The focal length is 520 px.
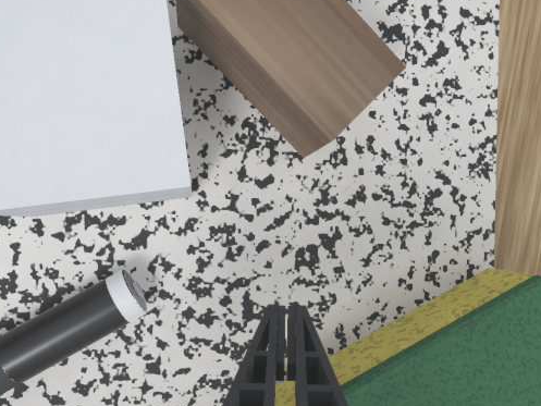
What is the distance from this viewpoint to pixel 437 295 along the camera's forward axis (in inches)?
6.70

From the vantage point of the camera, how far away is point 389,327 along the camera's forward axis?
0.532 feet

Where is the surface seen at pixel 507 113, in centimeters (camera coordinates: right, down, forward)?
(8.1, -3.1, 17.7)

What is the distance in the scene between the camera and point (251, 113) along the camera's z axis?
0.537 ft

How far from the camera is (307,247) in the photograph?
0.165m

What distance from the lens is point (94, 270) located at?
0.509ft

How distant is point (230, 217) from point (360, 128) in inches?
2.00

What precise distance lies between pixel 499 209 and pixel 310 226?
0.066m

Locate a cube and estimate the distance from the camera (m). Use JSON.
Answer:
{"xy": [62, 97], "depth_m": 0.112}

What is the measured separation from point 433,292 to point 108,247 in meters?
0.104

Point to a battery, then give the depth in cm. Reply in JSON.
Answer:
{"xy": [47, 339], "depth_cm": 13.9}

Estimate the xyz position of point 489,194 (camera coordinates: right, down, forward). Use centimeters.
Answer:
(7.4, -0.3, 17.4)

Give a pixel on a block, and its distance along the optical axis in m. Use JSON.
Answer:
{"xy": [283, 39], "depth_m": 0.130}

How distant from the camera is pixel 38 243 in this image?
0.153 meters

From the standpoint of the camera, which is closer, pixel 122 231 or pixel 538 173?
pixel 122 231

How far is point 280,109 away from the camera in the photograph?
0.145 meters

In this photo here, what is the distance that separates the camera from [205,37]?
148 mm

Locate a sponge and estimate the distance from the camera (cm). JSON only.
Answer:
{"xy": [474, 386], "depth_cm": 13.8}

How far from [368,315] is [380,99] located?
70 mm
